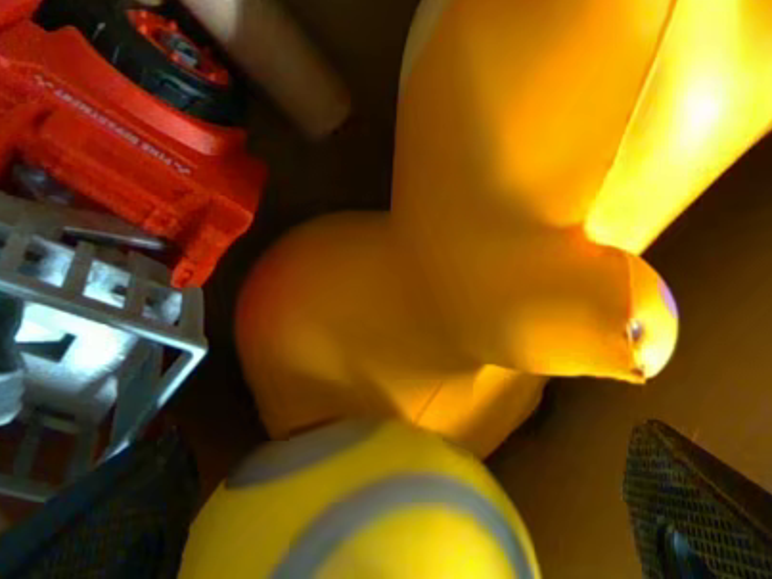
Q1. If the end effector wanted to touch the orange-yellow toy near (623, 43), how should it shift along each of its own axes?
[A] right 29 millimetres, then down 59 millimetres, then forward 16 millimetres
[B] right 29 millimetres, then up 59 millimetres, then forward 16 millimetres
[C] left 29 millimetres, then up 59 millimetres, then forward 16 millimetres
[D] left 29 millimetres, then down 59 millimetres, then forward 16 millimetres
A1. B

